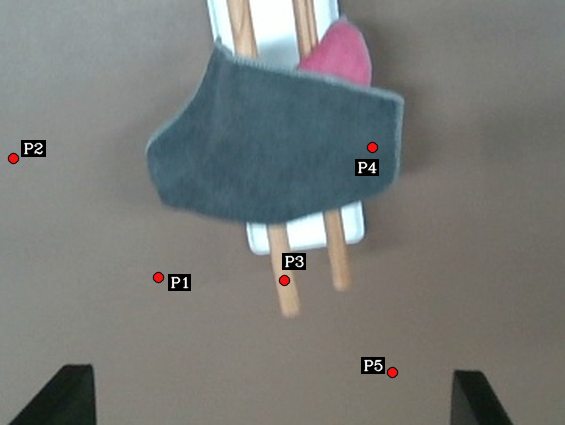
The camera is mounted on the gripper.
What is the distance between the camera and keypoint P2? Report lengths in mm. 546 millimeters.
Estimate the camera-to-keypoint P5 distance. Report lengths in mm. 606 millimeters.
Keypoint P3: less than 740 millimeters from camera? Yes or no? Yes.
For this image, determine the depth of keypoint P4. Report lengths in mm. 414 millimeters.
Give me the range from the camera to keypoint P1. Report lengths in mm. 580 millimeters.
